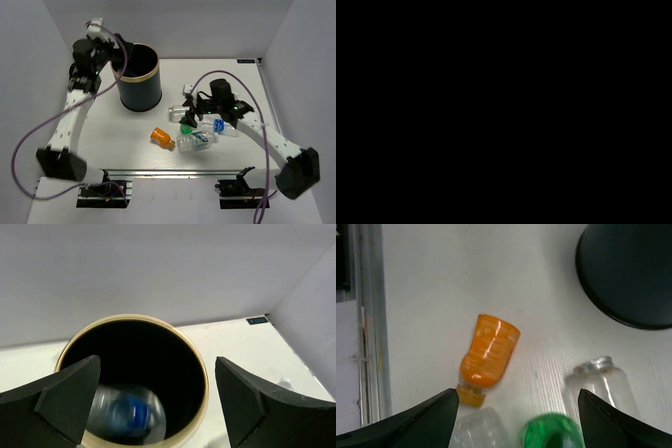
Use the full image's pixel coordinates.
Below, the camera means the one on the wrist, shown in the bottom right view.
Question: Report the distance the orange bottle at pixel (487, 355) lies ahead of the fingertips along the gripper's heading. Use a full sentence.
Answer: Moving straight along its axis, the tool tip reaches the level of the orange bottle at pixel (487, 355) after 4.9 in.

Question: Looking down from my wrist, is the orange bottle at pixel (487, 355) off to my left?
Answer: yes

Question: How far do the arm's fingertips sit from the green bottle at pixel (551, 444)? Reply in plain English.
Answer: Straight-line range from the fingertips to the green bottle at pixel (551, 444): 2.4 in.

